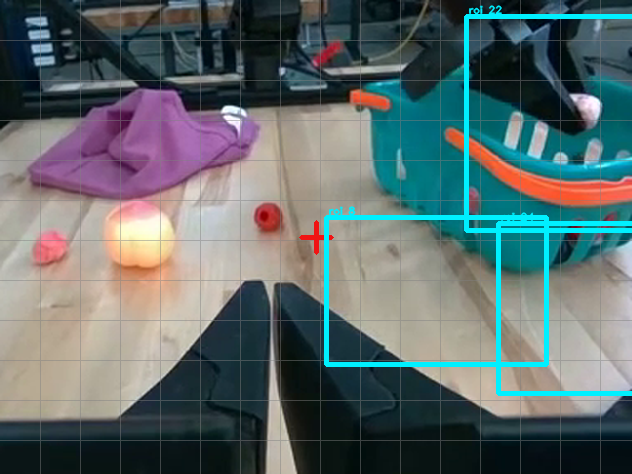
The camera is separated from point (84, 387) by 11.5 in.
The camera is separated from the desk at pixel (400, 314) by 14.2 in.
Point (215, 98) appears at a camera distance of 28.4 in.
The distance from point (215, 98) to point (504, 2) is 17.8 in.
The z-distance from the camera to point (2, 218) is 18.0 in.
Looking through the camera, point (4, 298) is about 14.1 in away.
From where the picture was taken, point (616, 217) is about 14.6 in away.
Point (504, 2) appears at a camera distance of 13.8 in.
